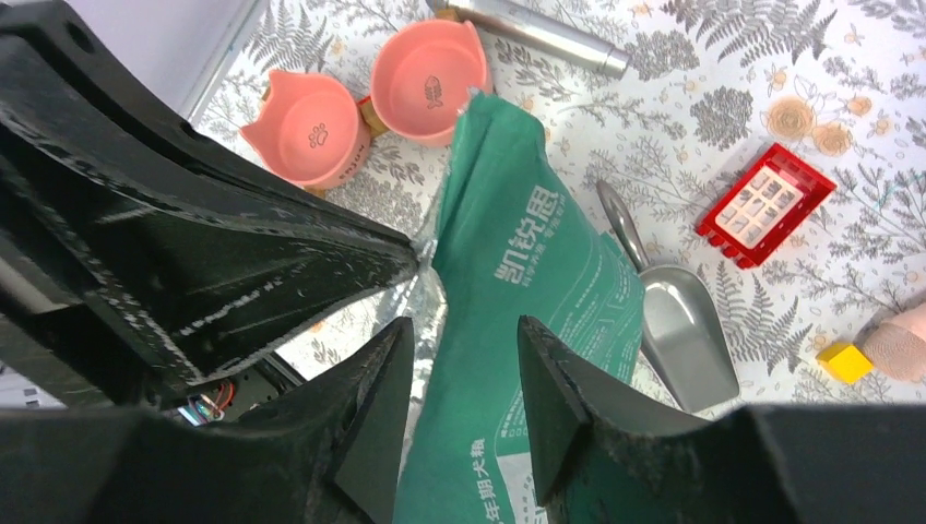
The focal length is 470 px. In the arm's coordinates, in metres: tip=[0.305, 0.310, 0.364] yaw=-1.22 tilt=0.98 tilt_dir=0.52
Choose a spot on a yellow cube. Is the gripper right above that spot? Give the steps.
Yellow cube: pixel (840, 359)
Going straight down, the gripper lands at: (491, 321)
Error right in the picture ~ 0.246 m
Error up in the picture ~ -0.042 m
Picture right, in the arm's axes = (cos(yaw), sin(yaw)) = (cos(-1.22), sin(-1.22)) = (0.344, -0.939)
Picture up, in the arm's axes = (-sin(yaw), cos(yaw)) = (0.939, 0.344)
Move = error right * picture right + error up * picture up = 0.246 * (0.344, -0.939) + (-0.042) * (0.939, 0.344) = (0.045, -0.245) m
Goal = tip + move = (0.305, 0.310) + (0.045, -0.245) = (0.350, 0.065) m
Length of the move = sqrt(0.045**2 + (-0.245)**2) = 0.249 m
Lined up (within 0.02 m)? 0.249 >= 0.02, so no
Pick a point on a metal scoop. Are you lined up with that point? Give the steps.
Metal scoop: pixel (686, 349)
Going straight down, the gripper lands at: (491, 321)
Error right in the picture ~ 0.126 m
Error up in the picture ~ -0.038 m
Picture right, in the arm's axes = (cos(yaw), sin(yaw)) = (cos(-1.22), sin(-1.22)) = (0.344, -0.939)
Picture up, in the arm's axes = (-sin(yaw), cos(yaw)) = (0.939, 0.344)
Move = error right * picture right + error up * picture up = 0.126 * (0.344, -0.939) + (-0.038) * (0.939, 0.344) = (0.008, -0.131) m
Goal = tip + move = (0.305, 0.310) + (0.008, -0.131) = (0.313, 0.179) m
Length of the move = sqrt(0.008**2 + (-0.131)**2) = 0.131 m
Lined up (within 0.02 m)? 0.131 >= 0.02, so no
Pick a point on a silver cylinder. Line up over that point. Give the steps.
Silver cylinder: pixel (548, 27)
Going straight down, the gripper lands at: (491, 321)
Error right in the picture ~ 0.003 m
Error up in the picture ~ 0.292 m
Picture right, in the arm's axes = (cos(yaw), sin(yaw)) = (cos(-1.22), sin(-1.22)) = (0.344, -0.939)
Picture up, in the arm's axes = (-sin(yaw), cos(yaw)) = (0.939, 0.344)
Move = error right * picture right + error up * picture up = 0.003 * (0.344, -0.939) + 0.292 * (0.939, 0.344) = (0.275, 0.098) m
Goal = tip + move = (0.305, 0.310) + (0.275, 0.098) = (0.580, 0.408) m
Length of the move = sqrt(0.275**2 + 0.098**2) = 0.292 m
Lined up to begin with (within 0.02 m)? 0.292 >= 0.02, so no
